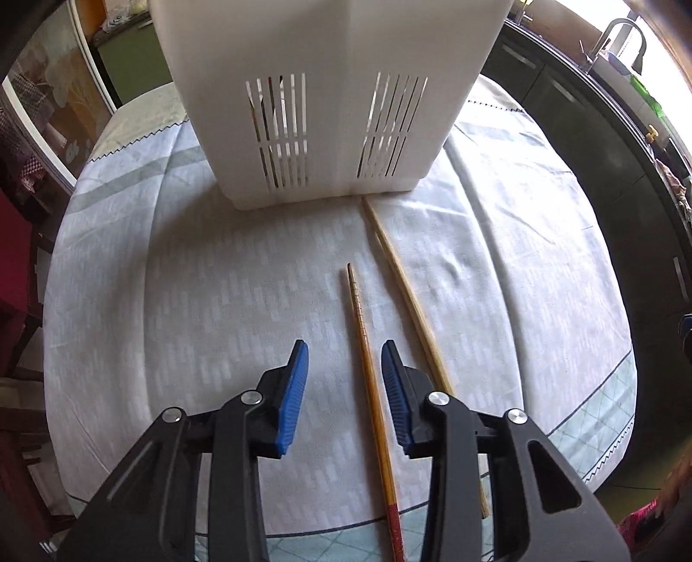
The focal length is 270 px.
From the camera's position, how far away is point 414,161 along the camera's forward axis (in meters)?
0.148

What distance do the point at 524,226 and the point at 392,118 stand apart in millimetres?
153

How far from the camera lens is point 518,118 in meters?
0.251

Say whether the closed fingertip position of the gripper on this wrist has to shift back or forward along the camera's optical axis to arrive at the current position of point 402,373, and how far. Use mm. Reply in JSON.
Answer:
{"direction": "back", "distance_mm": 38}

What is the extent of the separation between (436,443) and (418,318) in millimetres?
90

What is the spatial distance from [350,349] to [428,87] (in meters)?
0.140

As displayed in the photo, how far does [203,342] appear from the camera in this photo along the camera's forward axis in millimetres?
137

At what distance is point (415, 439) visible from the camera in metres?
0.064

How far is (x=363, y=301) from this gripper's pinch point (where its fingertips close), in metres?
0.035

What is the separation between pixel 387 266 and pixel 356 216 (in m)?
0.039

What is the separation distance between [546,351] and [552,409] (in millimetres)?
47

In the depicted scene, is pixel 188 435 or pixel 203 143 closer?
pixel 188 435

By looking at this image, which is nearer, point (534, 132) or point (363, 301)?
point (363, 301)

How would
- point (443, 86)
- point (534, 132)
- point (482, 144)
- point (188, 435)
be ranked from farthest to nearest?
1. point (534, 132)
2. point (482, 144)
3. point (443, 86)
4. point (188, 435)

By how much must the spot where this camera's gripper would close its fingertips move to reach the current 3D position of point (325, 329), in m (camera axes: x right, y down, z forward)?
(-0.010, -0.009, 0.016)

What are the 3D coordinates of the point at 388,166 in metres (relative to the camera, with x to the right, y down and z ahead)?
(0.027, -0.071, 0.148)

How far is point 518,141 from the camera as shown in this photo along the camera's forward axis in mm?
230

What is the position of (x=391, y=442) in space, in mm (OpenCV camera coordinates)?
(27, 89, 128)

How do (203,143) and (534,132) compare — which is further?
(534,132)

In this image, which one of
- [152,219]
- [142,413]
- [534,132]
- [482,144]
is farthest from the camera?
[534,132]

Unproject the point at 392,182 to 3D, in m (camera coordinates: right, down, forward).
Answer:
(0.032, -0.067, 0.167)

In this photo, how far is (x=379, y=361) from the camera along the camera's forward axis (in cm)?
14.3

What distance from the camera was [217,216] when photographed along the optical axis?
164 mm

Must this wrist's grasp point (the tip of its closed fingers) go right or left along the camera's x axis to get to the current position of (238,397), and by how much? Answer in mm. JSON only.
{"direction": "left", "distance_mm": 35}

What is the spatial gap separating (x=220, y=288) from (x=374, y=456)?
0.132 meters

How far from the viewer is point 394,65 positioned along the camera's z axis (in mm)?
80

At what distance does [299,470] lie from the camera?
0.390ft
